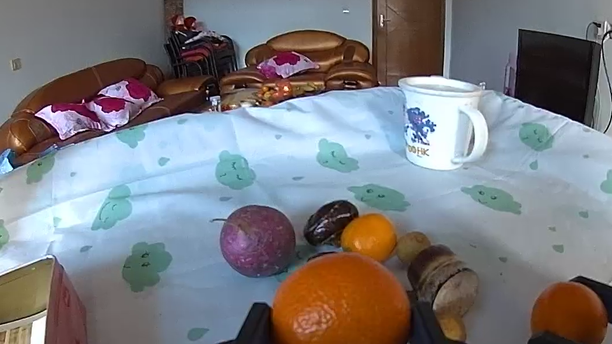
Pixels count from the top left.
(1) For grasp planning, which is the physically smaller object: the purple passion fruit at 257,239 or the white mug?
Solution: the purple passion fruit
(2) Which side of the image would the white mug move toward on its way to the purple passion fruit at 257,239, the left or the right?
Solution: left
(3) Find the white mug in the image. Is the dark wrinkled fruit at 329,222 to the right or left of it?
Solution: left
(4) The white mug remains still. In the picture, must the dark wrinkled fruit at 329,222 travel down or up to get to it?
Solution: up
